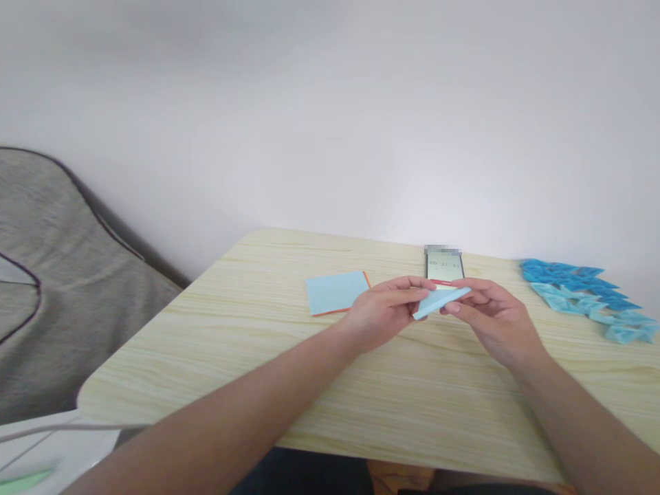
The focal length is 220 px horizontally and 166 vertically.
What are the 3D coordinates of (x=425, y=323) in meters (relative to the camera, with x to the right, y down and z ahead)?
(0.143, 0.155, 0.305)

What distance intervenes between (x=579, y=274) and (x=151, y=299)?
1.089 meters

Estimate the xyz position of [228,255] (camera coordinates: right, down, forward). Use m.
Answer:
(-0.176, 0.020, 0.455)

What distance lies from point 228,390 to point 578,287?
580 mm

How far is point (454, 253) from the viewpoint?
40.7 cm

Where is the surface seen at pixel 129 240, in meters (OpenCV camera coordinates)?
(-0.494, -0.024, 0.702)

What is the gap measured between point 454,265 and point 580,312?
24.1 centimetres

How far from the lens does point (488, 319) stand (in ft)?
0.662

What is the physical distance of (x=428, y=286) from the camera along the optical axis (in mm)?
266

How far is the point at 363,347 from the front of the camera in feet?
0.771

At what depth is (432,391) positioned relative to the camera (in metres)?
0.242

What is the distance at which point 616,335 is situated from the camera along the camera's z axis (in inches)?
9.85

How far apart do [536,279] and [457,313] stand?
0.286 metres

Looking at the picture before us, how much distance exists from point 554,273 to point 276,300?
1.748 feet

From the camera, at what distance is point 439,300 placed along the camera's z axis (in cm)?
23.9

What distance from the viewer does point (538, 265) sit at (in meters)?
0.372

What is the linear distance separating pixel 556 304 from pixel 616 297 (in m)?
0.140

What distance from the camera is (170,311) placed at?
0.371 m
